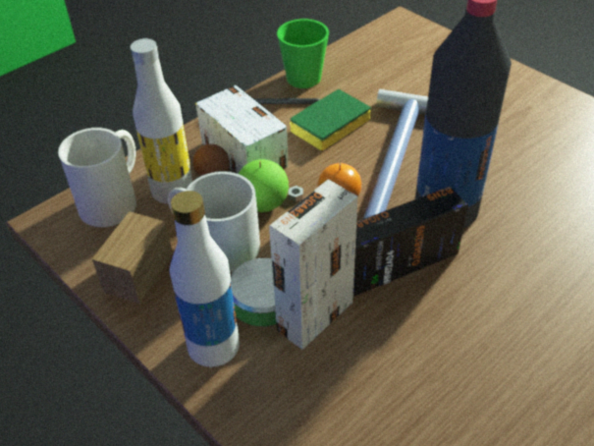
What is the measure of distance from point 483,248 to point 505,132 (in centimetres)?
24.9

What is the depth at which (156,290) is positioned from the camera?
0.911 meters

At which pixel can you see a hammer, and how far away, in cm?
[397,144], 105.9 cm

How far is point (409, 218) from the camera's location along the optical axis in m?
0.864

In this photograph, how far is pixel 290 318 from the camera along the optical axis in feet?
2.687

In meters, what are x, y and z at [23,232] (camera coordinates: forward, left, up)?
(0.988, 0.370, -0.013)

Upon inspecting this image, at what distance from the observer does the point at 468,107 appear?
0.830 metres

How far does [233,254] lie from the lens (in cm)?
90.9

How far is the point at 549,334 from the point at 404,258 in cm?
19.0

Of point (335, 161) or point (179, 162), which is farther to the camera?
point (335, 161)

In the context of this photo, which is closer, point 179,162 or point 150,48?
point 150,48

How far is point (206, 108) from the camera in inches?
41.34

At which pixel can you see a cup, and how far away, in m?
(302, 57), 1.154 m

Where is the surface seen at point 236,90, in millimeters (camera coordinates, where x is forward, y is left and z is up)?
(1079, 89, 193)

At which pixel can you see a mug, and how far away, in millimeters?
(103, 181), 938 millimeters

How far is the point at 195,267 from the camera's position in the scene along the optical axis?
72.0 centimetres

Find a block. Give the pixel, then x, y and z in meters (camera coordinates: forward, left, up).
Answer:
(134, 257), at (0.866, 0.193, -0.041)

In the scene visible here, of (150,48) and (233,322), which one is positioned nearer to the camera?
(233,322)

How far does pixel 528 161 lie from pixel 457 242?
0.228 metres

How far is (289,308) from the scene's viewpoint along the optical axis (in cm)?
80.7

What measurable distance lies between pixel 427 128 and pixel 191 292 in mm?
358
